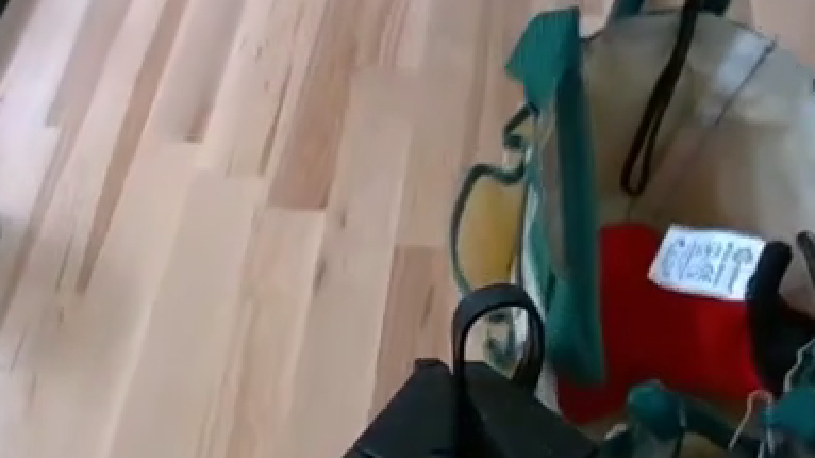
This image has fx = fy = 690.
Prompt: need width of the white label near (707, 260)
Report lengths in centimetres. Digits only.
Response: 3.6

Prompt: the depth at the bag? Report lengths in centimetres. Digits only.
Response: 32.7

Prompt: how far away is the red fabric from the camera in this shot
Report lengths in centimetres. Digits only.
Response: 27.4

Prompt: How far is the white label near (707, 260) from me, looking through this camera? Report lengths in centimetres. Digits only.
Response: 26.8

